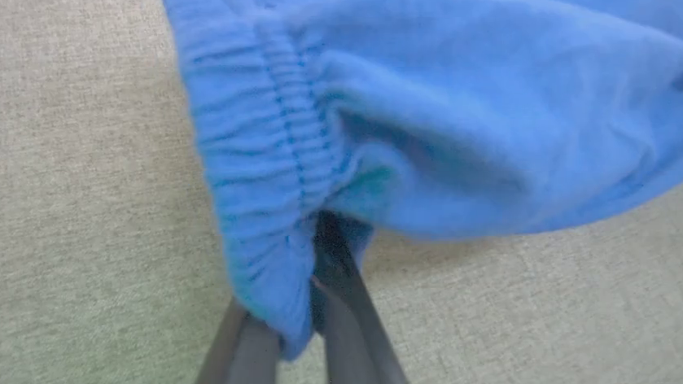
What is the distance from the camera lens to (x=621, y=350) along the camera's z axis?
6.78 inches

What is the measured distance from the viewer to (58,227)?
0.380 ft

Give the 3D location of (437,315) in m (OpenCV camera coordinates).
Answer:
(0.034, 0.044, 0.149)

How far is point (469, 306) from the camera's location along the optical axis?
15.5cm

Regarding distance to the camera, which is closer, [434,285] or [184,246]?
[184,246]

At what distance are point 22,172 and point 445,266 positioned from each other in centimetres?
15.5

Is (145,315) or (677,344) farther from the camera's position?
(677,344)

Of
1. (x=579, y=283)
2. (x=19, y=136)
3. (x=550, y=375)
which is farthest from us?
(x=579, y=283)

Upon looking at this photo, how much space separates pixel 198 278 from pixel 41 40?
11.7cm

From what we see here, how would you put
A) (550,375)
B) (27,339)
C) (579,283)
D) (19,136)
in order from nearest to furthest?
(27,339), (19,136), (550,375), (579,283)

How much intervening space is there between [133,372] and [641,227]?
0.23 meters

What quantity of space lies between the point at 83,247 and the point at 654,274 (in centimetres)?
23.6

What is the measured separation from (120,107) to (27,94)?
3.4 cm

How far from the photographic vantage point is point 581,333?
0.17m

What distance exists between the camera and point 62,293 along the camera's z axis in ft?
0.36

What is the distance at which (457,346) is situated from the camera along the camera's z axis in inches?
5.81

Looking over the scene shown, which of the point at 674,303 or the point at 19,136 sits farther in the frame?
the point at 674,303

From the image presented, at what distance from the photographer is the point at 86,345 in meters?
0.11

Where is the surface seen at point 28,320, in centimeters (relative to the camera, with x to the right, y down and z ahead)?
(-9.1, 3.8, 10.3)

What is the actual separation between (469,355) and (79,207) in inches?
5.68

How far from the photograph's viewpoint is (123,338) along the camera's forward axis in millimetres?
111

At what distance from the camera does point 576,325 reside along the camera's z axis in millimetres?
169

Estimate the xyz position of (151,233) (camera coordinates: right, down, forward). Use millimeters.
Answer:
(-63, 14, 125)
